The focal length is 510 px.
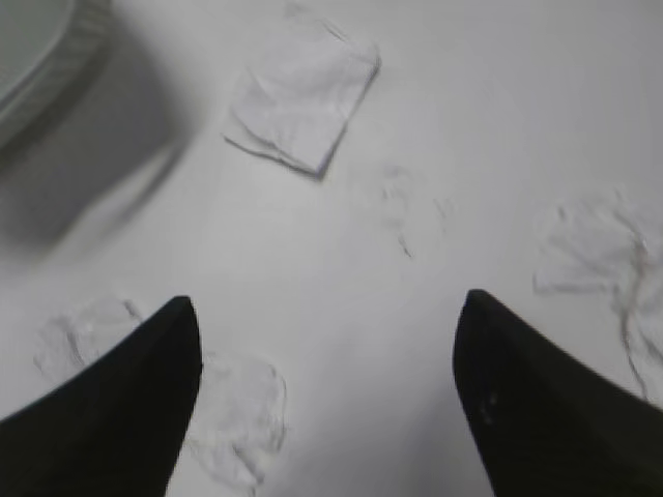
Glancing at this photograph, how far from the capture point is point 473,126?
289 mm

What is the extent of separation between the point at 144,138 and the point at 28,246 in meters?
0.086

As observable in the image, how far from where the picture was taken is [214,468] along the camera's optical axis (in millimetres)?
256

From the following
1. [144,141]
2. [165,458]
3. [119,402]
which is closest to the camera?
[119,402]

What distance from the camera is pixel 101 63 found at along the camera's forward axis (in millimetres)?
299

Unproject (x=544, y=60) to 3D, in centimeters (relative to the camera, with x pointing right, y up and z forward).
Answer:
(12.2, 9.8, 29.6)

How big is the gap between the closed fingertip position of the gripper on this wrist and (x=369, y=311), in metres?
0.151

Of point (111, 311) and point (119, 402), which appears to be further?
point (111, 311)

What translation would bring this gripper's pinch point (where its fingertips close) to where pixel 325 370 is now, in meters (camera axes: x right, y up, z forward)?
(-0.003, -0.048, 0.144)

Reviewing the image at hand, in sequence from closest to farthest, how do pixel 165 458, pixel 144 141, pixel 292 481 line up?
pixel 165 458 < pixel 292 481 < pixel 144 141

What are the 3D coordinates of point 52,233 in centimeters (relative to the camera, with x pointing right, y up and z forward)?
(-15.5, -0.2, 28.2)

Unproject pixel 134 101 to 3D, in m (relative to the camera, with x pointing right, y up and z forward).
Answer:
(-0.115, 0.074, 0.295)

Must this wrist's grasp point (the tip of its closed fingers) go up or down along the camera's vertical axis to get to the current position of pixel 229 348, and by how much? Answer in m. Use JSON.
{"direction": "down", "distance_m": 0.037}

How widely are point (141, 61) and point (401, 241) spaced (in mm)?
184

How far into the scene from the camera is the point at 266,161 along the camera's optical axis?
11.28 inches

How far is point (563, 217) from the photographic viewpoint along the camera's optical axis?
0.913ft

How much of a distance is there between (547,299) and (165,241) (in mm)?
208

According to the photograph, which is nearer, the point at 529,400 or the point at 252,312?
the point at 529,400

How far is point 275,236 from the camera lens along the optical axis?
0.913 feet

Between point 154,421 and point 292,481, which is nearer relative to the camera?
point 154,421

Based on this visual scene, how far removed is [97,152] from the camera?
0.289m

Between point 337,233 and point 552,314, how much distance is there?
0.121m

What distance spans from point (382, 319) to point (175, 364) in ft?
0.581

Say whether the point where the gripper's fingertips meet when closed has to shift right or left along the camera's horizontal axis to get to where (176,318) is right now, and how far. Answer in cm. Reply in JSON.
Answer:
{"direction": "left", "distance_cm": 3.1}

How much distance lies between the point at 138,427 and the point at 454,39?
277 millimetres

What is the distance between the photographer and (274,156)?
28.5cm

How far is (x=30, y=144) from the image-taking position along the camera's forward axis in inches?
11.46
